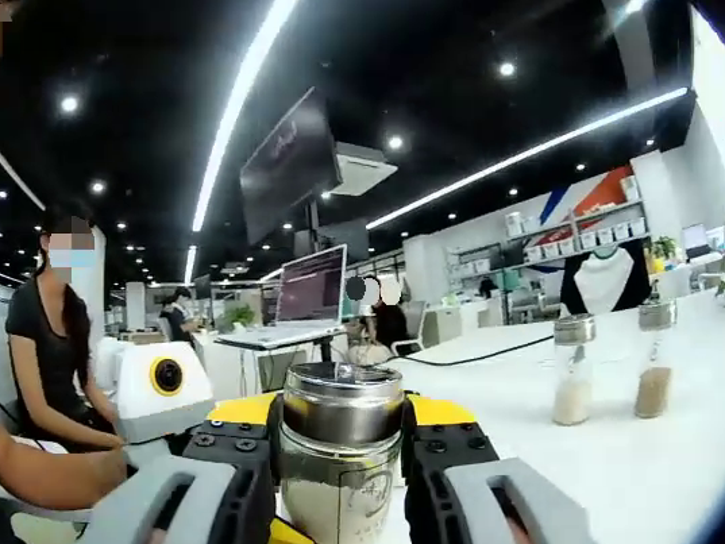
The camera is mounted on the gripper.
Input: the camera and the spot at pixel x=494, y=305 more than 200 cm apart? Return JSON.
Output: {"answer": true}
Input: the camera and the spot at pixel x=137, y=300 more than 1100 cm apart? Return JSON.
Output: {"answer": false}
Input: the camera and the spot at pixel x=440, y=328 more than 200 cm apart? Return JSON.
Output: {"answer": true}
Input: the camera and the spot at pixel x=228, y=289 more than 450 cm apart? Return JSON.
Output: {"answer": true}
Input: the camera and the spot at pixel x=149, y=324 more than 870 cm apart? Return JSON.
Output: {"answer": false}
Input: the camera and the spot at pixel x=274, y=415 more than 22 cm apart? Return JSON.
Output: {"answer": false}
